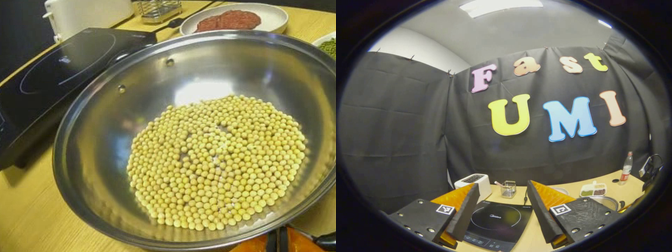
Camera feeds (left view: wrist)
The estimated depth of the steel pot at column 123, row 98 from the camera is 30.7 centimeters.
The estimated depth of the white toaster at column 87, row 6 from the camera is 62.2 centimeters.
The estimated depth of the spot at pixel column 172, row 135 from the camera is 27.9 centimeters.
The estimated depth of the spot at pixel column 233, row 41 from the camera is 28.9 centimeters.
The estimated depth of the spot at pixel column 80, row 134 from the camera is 26.5 centimeters.
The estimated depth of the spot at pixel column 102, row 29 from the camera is 53.8 centimeters.
